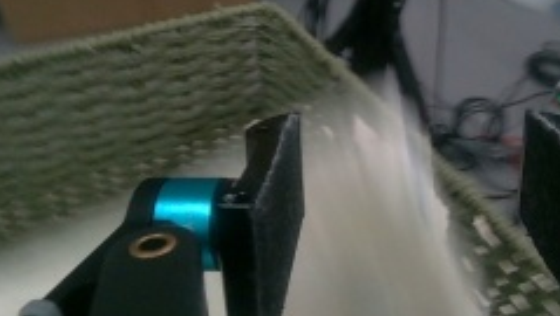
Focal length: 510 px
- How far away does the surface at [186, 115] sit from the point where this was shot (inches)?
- Somewhere near 12.7 in.
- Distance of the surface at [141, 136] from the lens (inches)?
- Around 12.4 in.
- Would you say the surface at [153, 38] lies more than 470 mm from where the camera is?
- no
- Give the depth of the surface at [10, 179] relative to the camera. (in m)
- Estimated at 0.292 m.
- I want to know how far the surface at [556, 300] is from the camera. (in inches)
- The surface at [556, 300] sits about 6.5 in away.
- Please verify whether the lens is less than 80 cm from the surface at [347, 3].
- no
